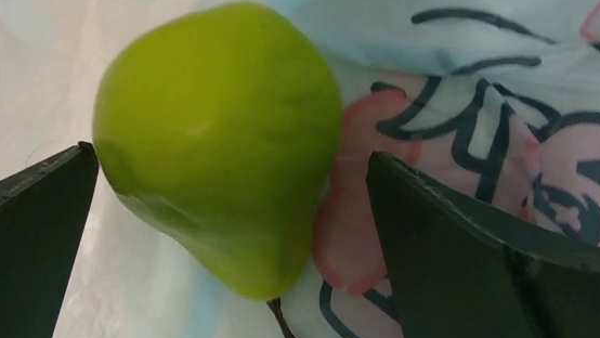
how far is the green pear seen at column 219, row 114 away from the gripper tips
Distance is 4.2 centimeters.
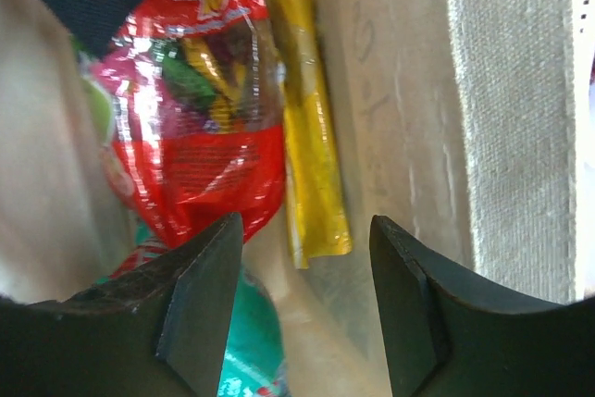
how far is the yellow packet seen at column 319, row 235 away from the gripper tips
Distance is 6.3 centimeters.
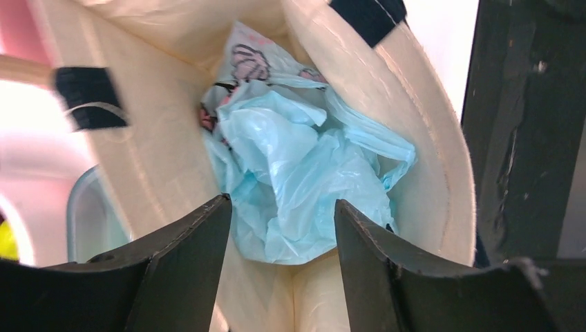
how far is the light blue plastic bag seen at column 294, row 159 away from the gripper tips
Distance is 9.4 centimeters.
